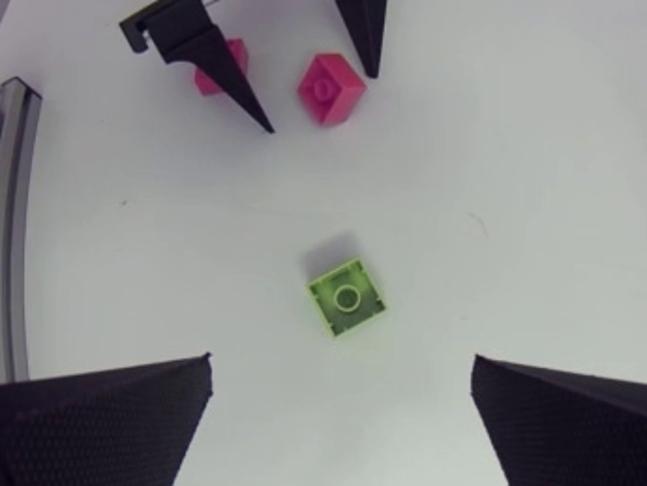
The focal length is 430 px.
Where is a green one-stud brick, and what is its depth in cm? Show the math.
Position in the image: (346, 291)
Opposite edges: (320, 311), (373, 282)
Span in pixels = √((373 − 320)² + (311 − 282)²) = 60 px
True span ≈ 3.1 cm
Depth = focal length × true span ÷ span in pixels = 430 × 3.1 ÷ 60 = 22.2 cm
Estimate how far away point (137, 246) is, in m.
0.248
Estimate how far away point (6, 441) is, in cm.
3.4
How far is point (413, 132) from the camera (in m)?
0.255
